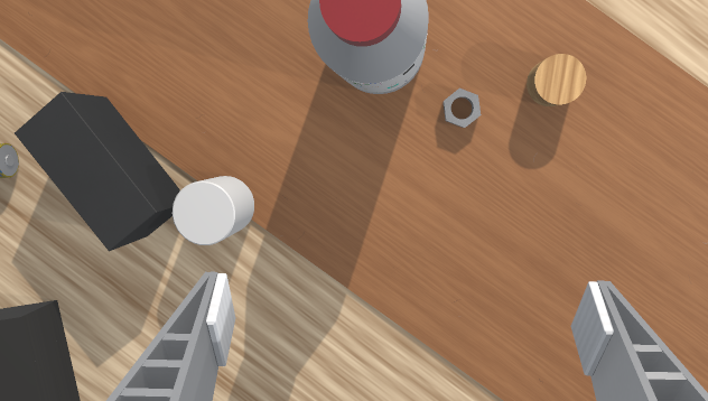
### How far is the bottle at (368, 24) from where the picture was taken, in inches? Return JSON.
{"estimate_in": 9.0}

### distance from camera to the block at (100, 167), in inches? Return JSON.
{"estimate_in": 12.9}

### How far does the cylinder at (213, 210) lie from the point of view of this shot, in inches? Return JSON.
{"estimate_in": 13.1}

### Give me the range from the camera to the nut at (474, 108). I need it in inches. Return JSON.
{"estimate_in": 13.6}

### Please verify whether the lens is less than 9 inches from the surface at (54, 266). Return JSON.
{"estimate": false}

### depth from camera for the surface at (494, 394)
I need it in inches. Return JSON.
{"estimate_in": 14.7}

